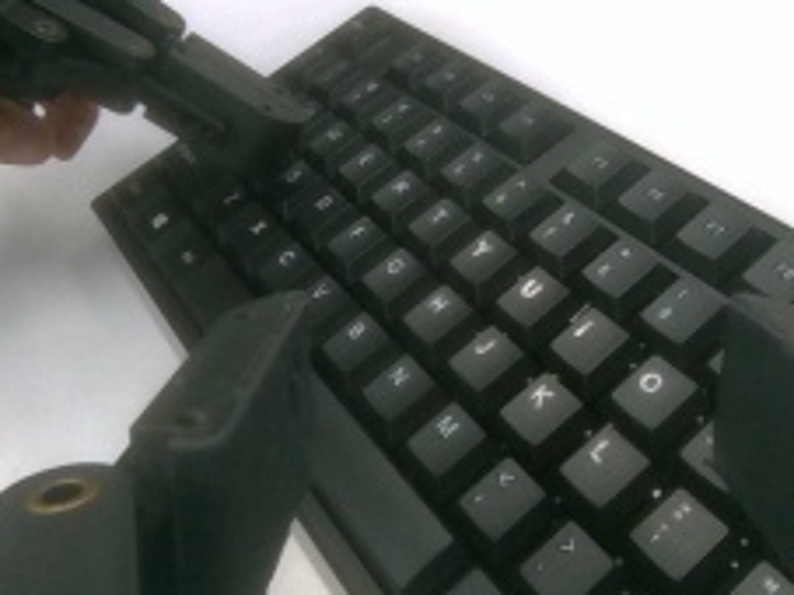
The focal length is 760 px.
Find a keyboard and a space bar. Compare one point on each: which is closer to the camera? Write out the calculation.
Keyboard: at (515, 264), depth ≈ 19.0 cm
Space bar: at (393, 530), depth ≈ 15.7 cm
Depths: 15.7 < 19.0
Closer: space bar
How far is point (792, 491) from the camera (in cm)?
8.3
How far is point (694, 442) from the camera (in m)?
0.149
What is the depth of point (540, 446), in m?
0.158
